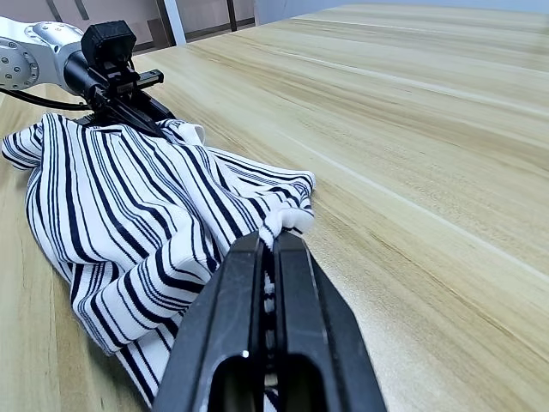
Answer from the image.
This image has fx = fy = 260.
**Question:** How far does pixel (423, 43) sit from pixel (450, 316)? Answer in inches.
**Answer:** 20.9

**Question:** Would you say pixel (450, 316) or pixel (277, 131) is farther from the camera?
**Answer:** pixel (277, 131)

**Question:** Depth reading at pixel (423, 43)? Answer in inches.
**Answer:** 18.3

